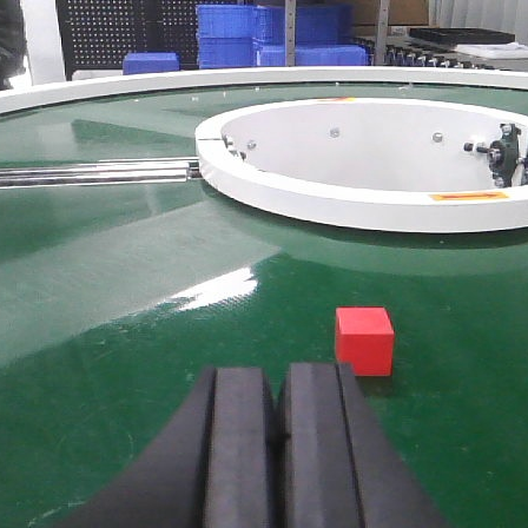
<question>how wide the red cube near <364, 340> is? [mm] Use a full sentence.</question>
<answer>The red cube near <364, 340> is roughly 39 millimetres across.</answer>
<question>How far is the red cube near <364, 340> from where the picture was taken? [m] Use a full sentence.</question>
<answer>The depth of the red cube near <364, 340> is 0.387 metres.</answer>
